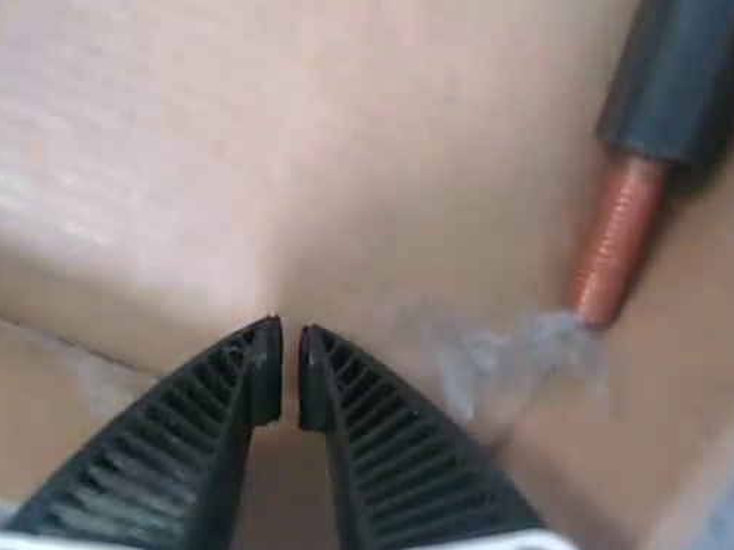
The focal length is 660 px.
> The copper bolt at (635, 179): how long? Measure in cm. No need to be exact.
~3 centimeters.
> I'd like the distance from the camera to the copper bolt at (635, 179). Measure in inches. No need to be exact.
~5 inches.
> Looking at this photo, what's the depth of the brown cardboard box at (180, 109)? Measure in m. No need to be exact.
~0.14 meters.
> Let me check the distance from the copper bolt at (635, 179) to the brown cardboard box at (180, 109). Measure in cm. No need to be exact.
~9 centimeters.
